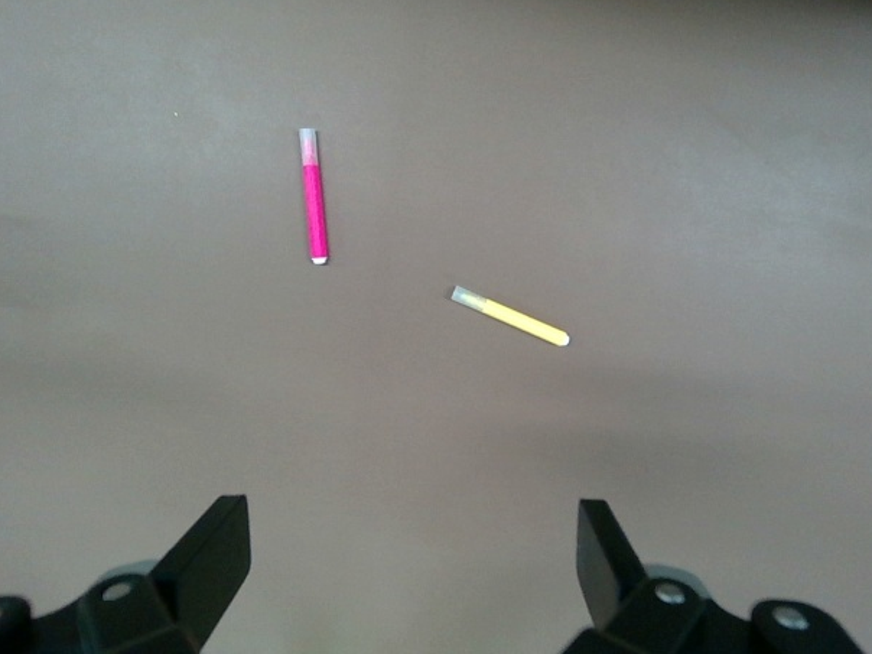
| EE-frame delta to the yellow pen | 6.3 centimeters to the right, then 0.6 centimeters up, then 42.4 centimeters forward |
